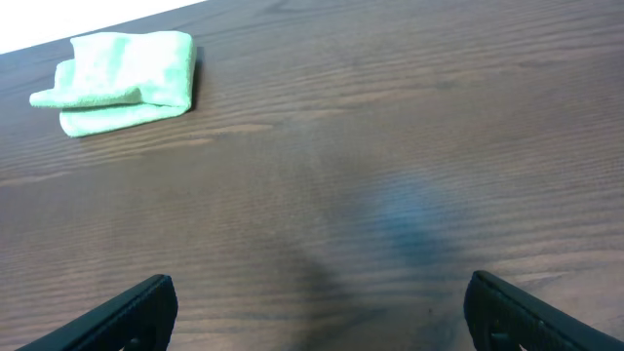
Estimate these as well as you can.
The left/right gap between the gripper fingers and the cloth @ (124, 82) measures 208 mm left.
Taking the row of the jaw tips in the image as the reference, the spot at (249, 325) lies below it.
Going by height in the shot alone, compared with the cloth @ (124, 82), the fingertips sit lower.
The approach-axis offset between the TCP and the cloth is 282 mm.
